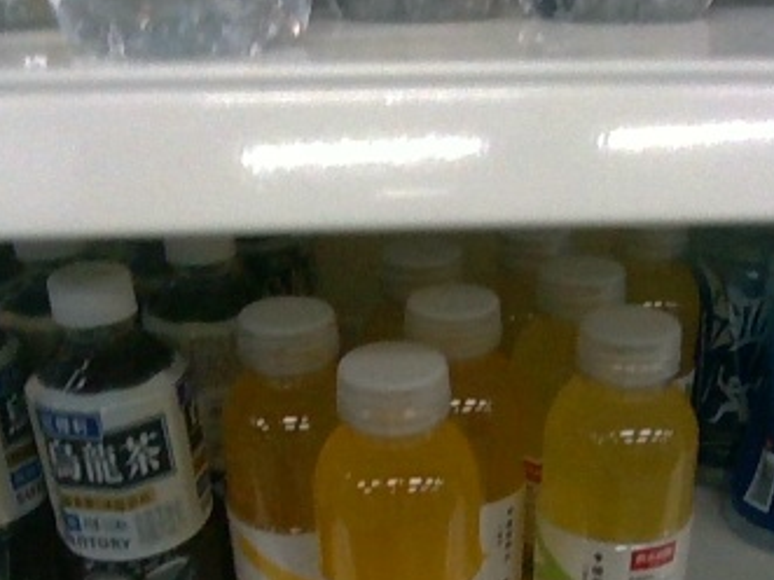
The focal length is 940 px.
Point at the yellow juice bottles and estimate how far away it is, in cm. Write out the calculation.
Location: (403, 560)
Edge pixels: (321, 563), (482, 563)
Size in pixels = 482 - 321 = 161 px
Actual size ~ 6.1 cm
Distance from the camera = focal length * actual size / size in pixels = 940 * 6.1 / 161 = 35.6 cm
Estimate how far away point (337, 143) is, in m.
0.20
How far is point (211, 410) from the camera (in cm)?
40.0
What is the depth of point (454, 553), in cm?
34.4
